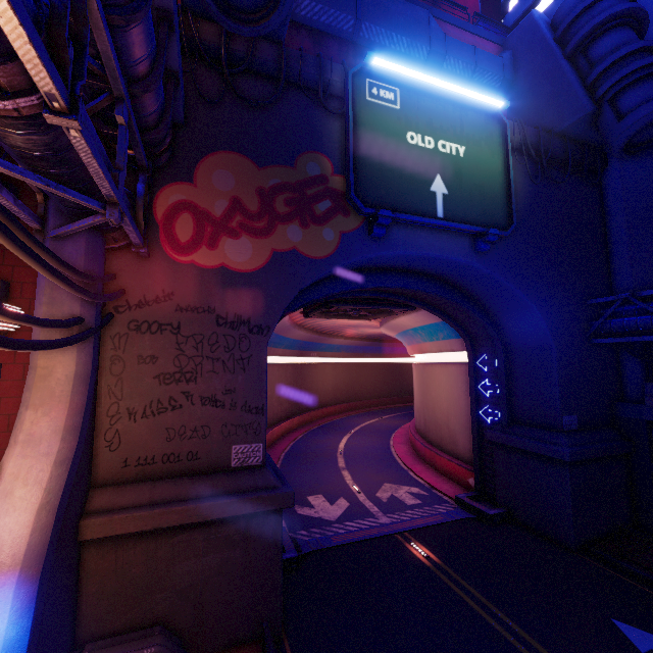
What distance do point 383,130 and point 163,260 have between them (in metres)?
9.10

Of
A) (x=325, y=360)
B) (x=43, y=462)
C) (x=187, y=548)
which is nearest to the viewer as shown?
(x=43, y=462)

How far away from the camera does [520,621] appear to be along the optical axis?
9.91 metres

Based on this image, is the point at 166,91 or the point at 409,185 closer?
the point at 166,91

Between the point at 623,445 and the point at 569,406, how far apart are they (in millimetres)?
2977

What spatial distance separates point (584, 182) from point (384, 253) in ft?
42.7

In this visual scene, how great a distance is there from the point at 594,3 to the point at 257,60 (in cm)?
1599

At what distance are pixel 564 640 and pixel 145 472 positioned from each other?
41.7 ft

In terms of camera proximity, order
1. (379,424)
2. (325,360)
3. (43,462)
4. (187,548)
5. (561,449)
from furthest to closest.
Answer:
(325,360), (379,424), (561,449), (187,548), (43,462)

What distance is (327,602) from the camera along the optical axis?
35.3 ft

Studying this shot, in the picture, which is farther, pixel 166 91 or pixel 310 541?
pixel 310 541

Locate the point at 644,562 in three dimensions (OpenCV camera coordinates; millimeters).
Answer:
(12122, 9009, 12453)

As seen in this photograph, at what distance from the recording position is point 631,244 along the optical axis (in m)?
16.3

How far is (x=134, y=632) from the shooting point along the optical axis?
784 centimetres

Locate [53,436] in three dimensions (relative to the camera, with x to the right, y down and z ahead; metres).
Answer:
(-5.55, 2.23, 6.64)

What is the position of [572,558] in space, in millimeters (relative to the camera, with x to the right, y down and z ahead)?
(9858, 9287, 13062)

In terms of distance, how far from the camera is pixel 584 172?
1652 cm

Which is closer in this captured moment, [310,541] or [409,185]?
[409,185]

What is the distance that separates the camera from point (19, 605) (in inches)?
203

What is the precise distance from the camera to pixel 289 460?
26.3m

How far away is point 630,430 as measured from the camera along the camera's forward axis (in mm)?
15297

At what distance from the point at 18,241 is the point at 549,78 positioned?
22342 mm

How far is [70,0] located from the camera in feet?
14.2
